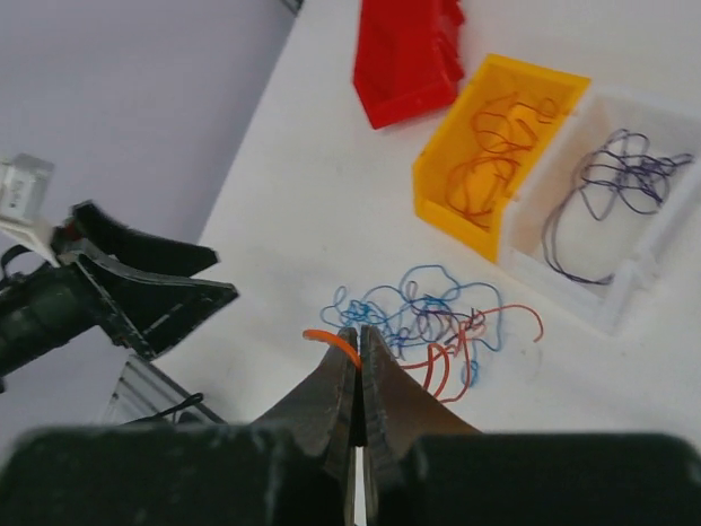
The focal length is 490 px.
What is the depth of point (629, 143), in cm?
43.7
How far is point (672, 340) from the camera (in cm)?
39.5
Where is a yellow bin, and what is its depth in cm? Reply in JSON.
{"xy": [517, 98], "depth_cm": 50.1}
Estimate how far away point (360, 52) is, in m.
0.624
